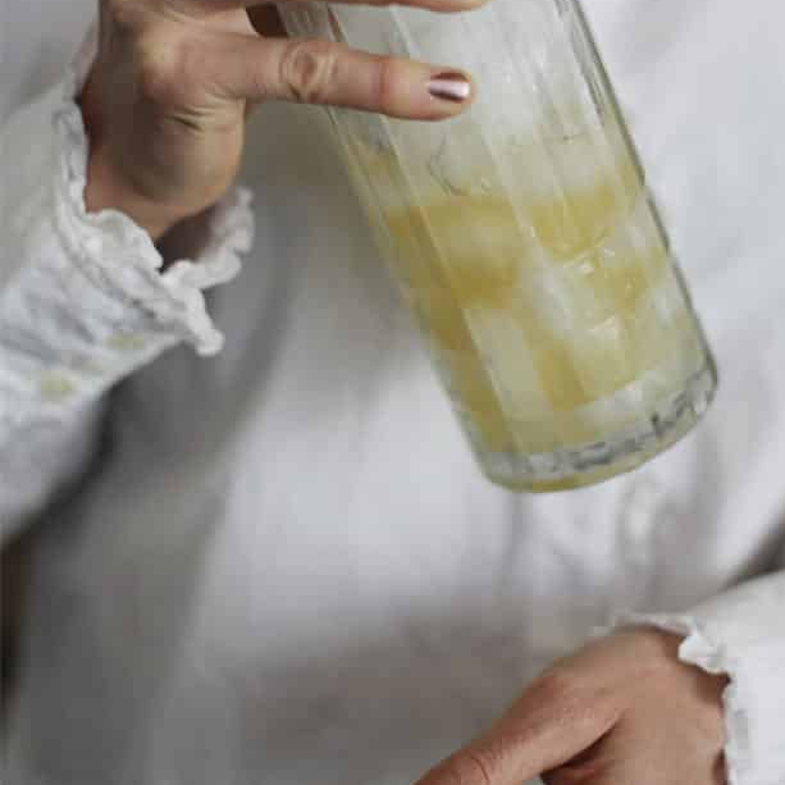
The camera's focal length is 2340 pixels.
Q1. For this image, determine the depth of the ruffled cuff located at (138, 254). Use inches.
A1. Seen from the camera, the ruffled cuff located at (138, 254) lies at a depth of 24.7 inches.

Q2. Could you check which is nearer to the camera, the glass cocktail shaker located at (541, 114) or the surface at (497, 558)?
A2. Between the glass cocktail shaker located at (541, 114) and the surface at (497, 558), the one more in the foreground is the glass cocktail shaker located at (541, 114).

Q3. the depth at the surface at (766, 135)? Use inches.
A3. The range from the camera to the surface at (766, 135) is 29.2 inches.

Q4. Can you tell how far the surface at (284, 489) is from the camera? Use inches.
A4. In this image, the depth of the surface at (284, 489) is roughly 29.1 inches.

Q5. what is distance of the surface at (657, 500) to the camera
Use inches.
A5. By my estimate, the surface at (657, 500) is 29.5 inches from the camera.

